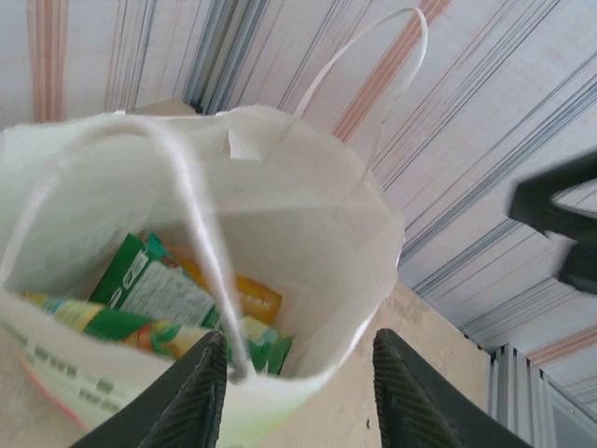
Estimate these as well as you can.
If I'm looking through this camera, how far away is the surface at (535, 128), in millimetres? 487
Distance of the surface at (303, 279) from camera < 600 millimeters? (Y/N) Y
Is the surface at (108, 41) or the surface at (409, 171) the nearer one? surface at (108, 41)
Is it the surface at (333, 29) or the surface at (495, 22) that's farther from the camera? surface at (333, 29)
I'd like the distance from the camera to the surface at (275, 244). [millimetres] 343
What's the 3D distance the surface at (409, 171) to the surface at (275, 244), in millimetres? 338
I'm wondering how far the surface at (495, 22) is from the surface at (333, 29). [millimetres] 218
